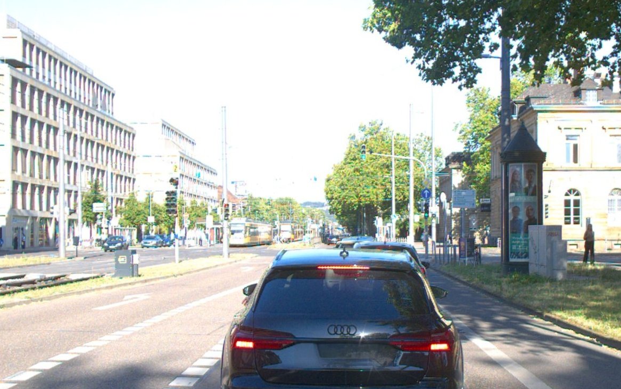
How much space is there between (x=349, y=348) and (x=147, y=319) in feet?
34.4

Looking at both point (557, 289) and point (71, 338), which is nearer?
point (71, 338)

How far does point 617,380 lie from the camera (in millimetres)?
9407

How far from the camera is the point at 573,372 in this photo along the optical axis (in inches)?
389

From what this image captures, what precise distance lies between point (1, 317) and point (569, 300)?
11.7 metres

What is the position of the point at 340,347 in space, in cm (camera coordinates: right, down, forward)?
(21, 100, 587)

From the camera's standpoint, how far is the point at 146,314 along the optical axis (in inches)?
665

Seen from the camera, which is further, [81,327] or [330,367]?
[81,327]

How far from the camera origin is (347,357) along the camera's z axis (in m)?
5.83

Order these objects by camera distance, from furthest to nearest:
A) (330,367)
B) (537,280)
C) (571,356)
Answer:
(537,280) → (571,356) → (330,367)

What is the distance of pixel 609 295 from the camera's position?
1924cm

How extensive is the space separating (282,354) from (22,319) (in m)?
11.1

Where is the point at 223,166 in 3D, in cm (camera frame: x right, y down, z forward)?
(-511, -156, 5145)

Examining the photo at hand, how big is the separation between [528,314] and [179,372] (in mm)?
10275

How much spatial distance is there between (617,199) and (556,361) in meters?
57.0

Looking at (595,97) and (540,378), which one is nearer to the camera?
(540,378)

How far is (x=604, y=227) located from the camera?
63753mm

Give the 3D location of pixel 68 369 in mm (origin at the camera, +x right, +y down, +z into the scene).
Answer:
(-2740, 1897, 9846)

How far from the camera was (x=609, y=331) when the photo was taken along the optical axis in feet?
43.4

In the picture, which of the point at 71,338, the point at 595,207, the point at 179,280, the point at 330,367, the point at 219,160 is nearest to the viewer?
the point at 330,367

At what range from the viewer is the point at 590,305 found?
1724 cm

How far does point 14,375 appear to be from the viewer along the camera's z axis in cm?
946

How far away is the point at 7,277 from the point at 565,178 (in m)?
44.2
